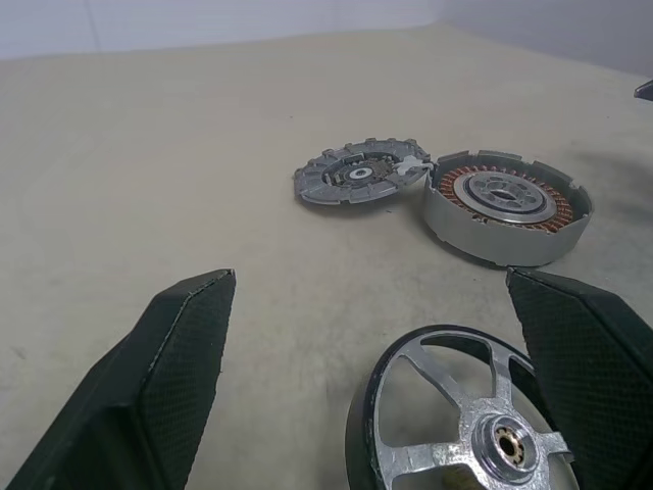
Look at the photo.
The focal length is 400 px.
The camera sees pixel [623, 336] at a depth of 6 cm.
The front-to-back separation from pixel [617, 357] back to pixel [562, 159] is 24 cm.
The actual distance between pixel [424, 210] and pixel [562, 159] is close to 15 cm.
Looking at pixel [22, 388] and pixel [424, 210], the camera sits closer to pixel [22, 388].
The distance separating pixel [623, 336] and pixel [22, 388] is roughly 18 cm.
